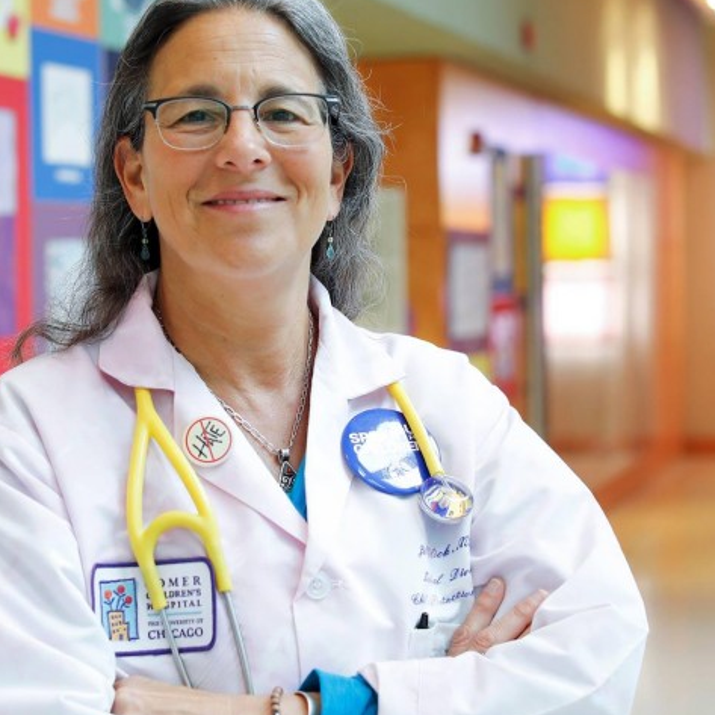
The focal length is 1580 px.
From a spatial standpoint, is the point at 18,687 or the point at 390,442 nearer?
the point at 18,687

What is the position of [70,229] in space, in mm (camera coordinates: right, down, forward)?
(-863, -386, 4748)

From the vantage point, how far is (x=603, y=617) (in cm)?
199

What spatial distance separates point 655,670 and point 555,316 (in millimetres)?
4910

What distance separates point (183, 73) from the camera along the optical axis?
1939 mm

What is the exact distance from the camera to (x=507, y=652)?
76.1 inches

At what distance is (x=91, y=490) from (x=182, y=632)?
0.20 metres

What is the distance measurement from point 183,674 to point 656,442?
14577mm

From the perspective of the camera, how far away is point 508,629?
2008 mm

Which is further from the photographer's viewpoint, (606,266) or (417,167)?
(606,266)

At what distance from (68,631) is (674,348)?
1595 centimetres

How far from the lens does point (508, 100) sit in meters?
10.0

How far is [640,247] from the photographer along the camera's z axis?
1494 cm

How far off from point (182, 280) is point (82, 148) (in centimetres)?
286

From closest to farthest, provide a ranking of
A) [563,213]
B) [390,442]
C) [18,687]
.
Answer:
[18,687], [390,442], [563,213]

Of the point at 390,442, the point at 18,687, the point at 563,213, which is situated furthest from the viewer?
the point at 563,213

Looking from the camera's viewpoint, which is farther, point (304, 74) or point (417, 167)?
point (417, 167)

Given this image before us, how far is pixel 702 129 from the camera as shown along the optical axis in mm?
16330

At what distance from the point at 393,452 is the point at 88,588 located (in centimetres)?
46

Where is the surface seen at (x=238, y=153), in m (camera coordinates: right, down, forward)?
(-0.14, -0.24, 1.88)

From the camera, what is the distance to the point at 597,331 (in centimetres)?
1296

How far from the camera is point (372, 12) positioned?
22.6 feet

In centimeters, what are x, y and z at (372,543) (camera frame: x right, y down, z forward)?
(2, 23, 199)
